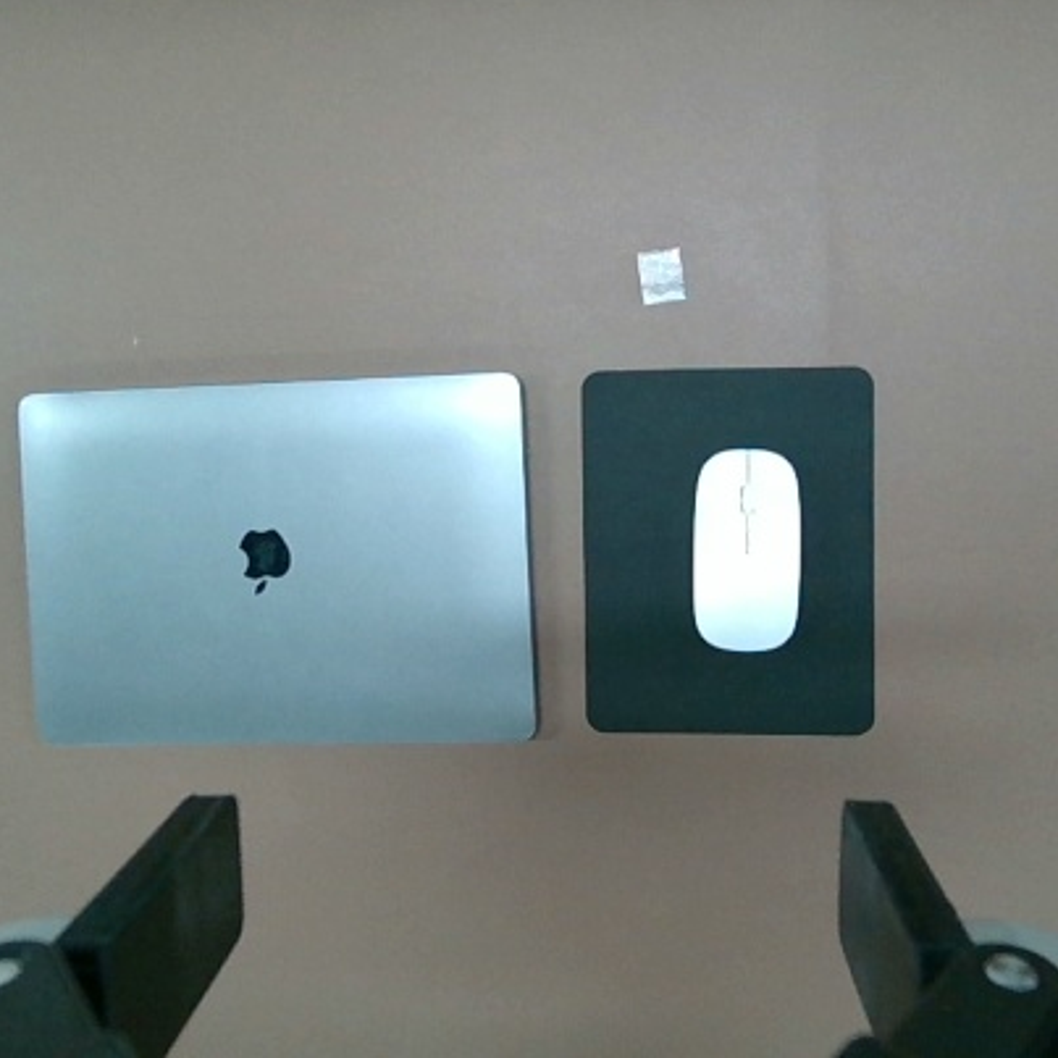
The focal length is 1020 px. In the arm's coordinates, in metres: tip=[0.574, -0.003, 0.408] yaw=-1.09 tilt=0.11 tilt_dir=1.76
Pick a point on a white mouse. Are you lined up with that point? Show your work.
White mouse: pixel (746, 518)
Going straight down, the gripper lands at: (666, 507)
Gap right in the image ≈ 0.045 m
Gap up in the image ≈ -0.007 m
Image right, in the arm's axes = (cos(yaw), sin(yaw)) = (cos(-1.09), sin(-1.09)) = (0.462, -0.887)
Image up, in the arm's axes = (-sin(yaw), cos(yaw)) = (0.887, 0.462)
Move = gap right × image right + gap up × image up = 0.045 × (0.462, -0.887) + (-0.007) × (0.887, 0.462) = (0.015, -0.043) m
New position = tip + move = (0.574, -0.003) + (0.015, -0.043) = (0.589, -0.046) m
Length of the move = √(0.015² + (-0.043)²) = 0.046 m
Lined up (within 0.02 m)? 0.046 ≥ 0.02, so no
